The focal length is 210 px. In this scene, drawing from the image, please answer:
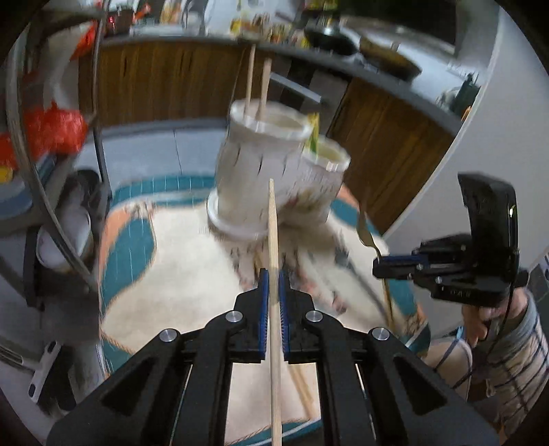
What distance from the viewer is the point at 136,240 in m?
0.217

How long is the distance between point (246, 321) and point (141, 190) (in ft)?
0.865

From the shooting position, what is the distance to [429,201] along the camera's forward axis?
353mm

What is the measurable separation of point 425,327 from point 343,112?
2.195 ft

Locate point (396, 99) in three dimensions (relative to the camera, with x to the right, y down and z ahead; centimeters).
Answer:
(35.3, -35.7, 44.3)

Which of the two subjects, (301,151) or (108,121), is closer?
(301,151)

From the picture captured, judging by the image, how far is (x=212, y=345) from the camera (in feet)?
0.207

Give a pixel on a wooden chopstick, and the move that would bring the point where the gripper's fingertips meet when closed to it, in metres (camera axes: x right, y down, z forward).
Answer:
[273, 233], offset (0.001, -0.029, 0.013)

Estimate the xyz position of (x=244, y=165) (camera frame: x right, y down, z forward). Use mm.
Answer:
(-25, -55, 188)

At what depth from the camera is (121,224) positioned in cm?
22.3

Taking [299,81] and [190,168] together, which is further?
[190,168]

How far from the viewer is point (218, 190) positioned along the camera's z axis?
23.6cm

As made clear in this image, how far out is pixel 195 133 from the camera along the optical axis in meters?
1.452

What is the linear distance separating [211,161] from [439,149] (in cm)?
121.2

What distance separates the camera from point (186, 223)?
0.848 feet

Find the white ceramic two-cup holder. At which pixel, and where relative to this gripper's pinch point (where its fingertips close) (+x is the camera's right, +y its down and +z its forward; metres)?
[261, 172], offset (-0.010, -0.084, 0.060)

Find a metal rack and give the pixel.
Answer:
(51,213)

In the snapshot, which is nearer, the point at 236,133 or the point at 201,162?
the point at 236,133

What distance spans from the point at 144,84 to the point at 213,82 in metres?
0.508

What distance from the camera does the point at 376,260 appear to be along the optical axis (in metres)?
0.206
